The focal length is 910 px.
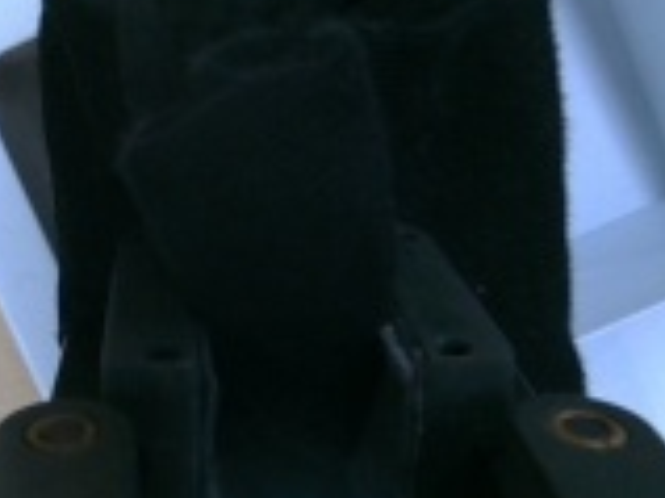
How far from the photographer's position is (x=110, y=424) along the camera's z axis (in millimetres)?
70

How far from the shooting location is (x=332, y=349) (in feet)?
0.278

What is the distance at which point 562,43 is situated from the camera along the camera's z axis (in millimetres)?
202

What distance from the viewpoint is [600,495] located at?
0.066 meters

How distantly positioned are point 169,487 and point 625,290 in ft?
0.363

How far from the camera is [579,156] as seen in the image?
206 millimetres

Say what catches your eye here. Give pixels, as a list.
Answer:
- folded black fabric strap (307, 127)

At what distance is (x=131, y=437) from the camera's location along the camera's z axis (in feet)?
0.225

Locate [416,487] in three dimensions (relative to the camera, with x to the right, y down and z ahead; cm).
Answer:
(0.6, 1.9, 7.6)

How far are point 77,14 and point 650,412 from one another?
169mm

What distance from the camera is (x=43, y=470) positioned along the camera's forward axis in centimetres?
6.4

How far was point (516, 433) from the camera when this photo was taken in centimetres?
7.4

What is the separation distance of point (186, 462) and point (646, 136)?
0.160 m

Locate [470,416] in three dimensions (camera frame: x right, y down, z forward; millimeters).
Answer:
(11, 13, 76)
